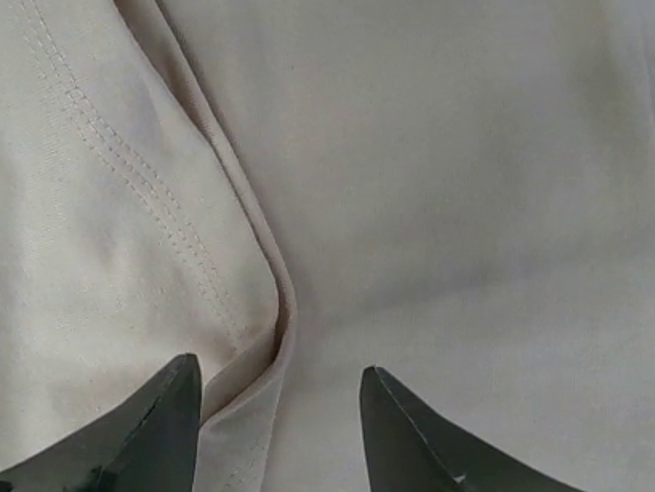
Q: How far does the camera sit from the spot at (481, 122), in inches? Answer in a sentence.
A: The range from the camera to the spot at (481, 122) is 6.2in.
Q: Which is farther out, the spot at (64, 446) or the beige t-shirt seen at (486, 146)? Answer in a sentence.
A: Of the spot at (64, 446) and the beige t-shirt seen at (486, 146), the one sitting further away is the beige t-shirt seen at (486, 146).
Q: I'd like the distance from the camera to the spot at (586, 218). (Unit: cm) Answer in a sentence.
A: The spot at (586, 218) has a depth from the camera of 16.3cm.
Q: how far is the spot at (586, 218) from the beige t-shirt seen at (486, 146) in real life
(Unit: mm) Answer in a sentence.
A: The beige t-shirt seen at (486, 146) and the spot at (586, 218) sit about 32mm from each other.
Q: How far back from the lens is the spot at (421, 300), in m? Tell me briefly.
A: The camera is separated from the spot at (421, 300) by 0.167m.
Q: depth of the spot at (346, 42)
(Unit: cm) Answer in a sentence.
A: From the viewpoint of this photo, the spot at (346, 42) is 14.8cm away.
